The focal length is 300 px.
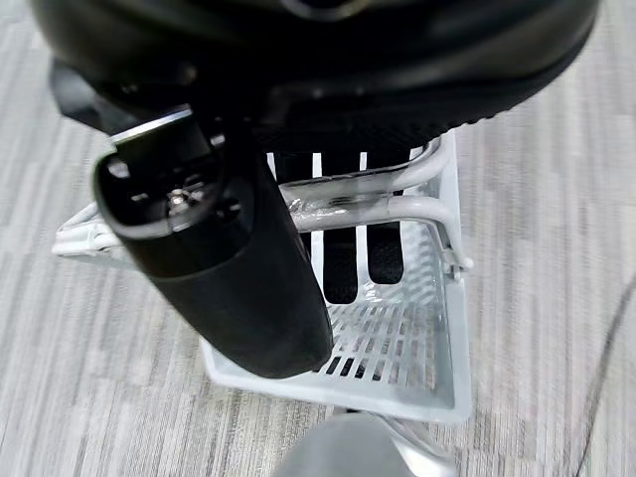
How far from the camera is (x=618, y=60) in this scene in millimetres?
620

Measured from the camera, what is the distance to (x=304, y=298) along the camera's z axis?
69mm

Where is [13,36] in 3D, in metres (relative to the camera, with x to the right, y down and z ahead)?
(-0.967, -0.668, 0.923)

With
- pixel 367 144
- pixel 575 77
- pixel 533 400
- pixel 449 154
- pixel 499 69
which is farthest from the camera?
pixel 575 77

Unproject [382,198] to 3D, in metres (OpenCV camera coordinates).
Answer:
(0.023, -0.017, 0.105)

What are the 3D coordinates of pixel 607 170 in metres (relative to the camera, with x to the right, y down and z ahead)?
(0.572, -0.149, 0.584)

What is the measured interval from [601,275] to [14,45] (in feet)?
5.48

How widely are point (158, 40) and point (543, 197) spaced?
0.72m

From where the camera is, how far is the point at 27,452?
65.5 cm

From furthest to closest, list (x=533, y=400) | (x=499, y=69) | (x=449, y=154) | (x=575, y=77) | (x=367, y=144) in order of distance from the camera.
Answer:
(x=575, y=77), (x=533, y=400), (x=449, y=154), (x=367, y=144), (x=499, y=69)

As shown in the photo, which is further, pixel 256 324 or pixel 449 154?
pixel 449 154

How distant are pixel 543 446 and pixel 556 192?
18.37 inches

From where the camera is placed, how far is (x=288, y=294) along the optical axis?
2.56 inches

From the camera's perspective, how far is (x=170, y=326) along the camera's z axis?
0.66m

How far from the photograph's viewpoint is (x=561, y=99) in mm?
621

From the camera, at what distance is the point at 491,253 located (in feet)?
1.92

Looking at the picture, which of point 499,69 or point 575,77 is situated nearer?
point 499,69

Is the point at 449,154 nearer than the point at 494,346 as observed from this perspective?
Yes

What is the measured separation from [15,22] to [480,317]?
158.9cm

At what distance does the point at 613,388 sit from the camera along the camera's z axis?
513mm

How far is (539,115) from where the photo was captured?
62.2cm

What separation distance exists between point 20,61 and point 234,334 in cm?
135.3

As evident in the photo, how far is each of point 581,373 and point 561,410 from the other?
76 mm
